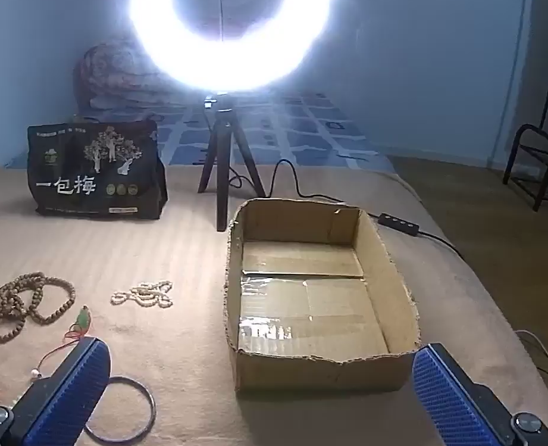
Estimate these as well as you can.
Q: Quick one: depth of the cardboard box near (401, 296)?
A: 14.0 in or so.
Q: How far back from the lens is the surface at (351, 7)?
A: 61.3 in, roughly.
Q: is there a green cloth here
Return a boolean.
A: false
Q: Give me the range from the camera to the surface at (467, 82).
A: 69.3 in or so.
